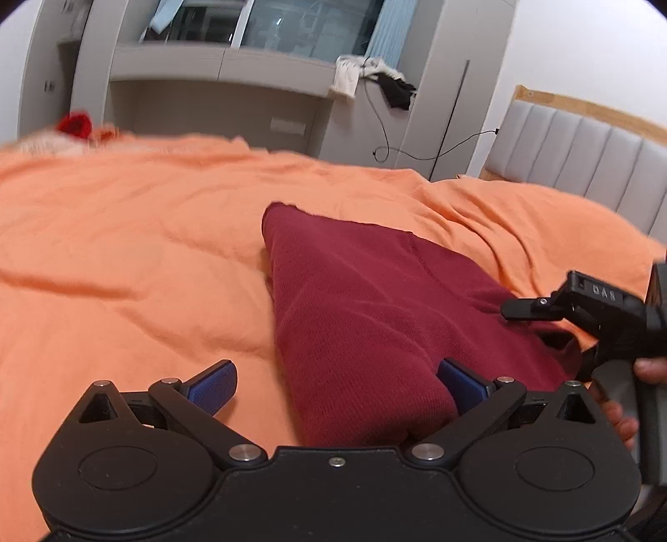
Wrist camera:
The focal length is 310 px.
| the surface at (327, 166) depth value (centimeters) | 63.4 |
| the dark red garment at (375, 317) distance from lens (centimeters) | 14.5 |
| the surface at (323, 115) or the surface at (179, 352) farther away | surface at (323, 115) |
| distance from camera to the surface at (250, 391) (centimeters) | 15.3 |
| camera depth of the surface at (495, 66) (centimeters) | 149.1 |
